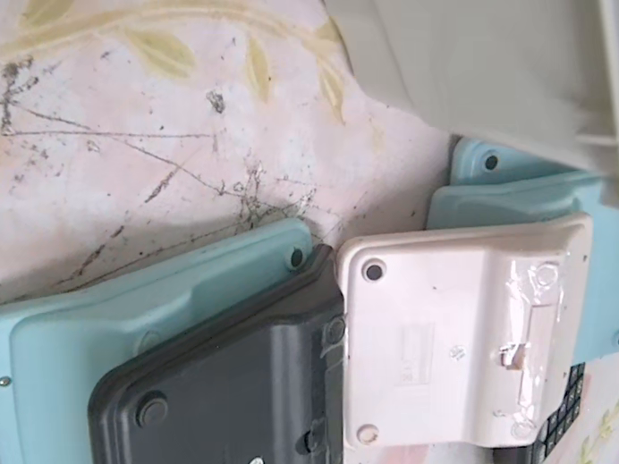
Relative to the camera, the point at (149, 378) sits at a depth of 0.189 meters.
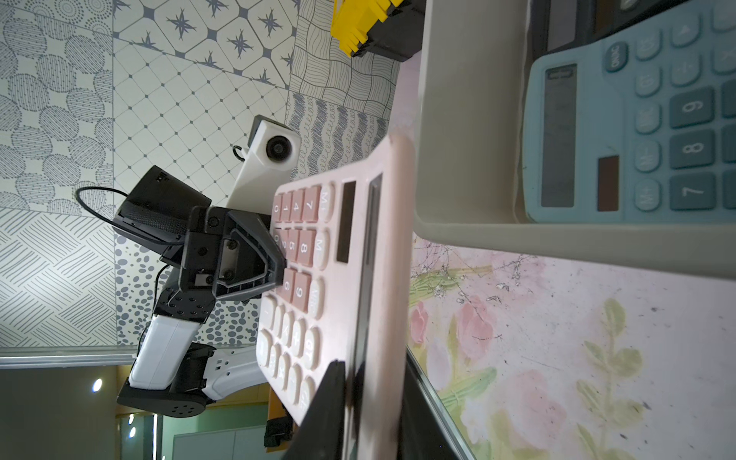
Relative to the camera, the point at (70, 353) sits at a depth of 0.633 meters.
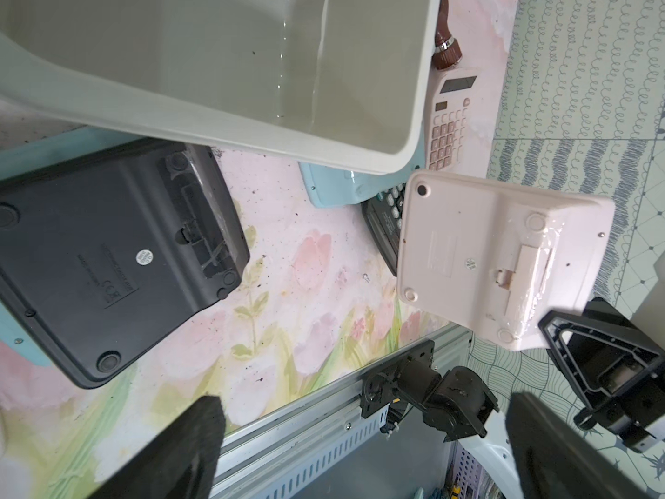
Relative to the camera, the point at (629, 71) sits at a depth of 0.506 meters.
